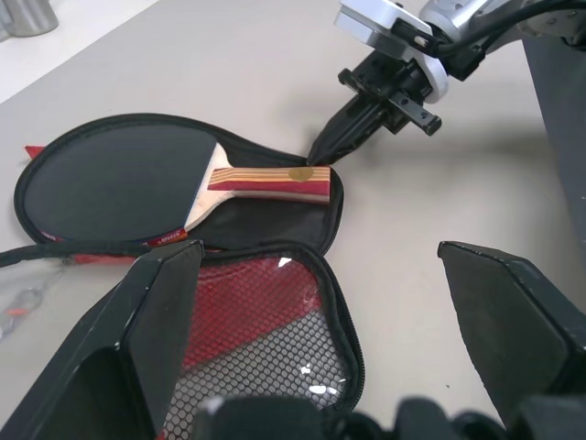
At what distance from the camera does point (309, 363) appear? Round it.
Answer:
8 inches
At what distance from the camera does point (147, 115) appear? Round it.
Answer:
14 inches
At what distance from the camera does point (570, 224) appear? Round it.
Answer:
11 inches
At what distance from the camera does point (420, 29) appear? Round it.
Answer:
9 inches
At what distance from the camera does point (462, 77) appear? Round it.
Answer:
11 inches
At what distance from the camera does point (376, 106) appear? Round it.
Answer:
11 inches
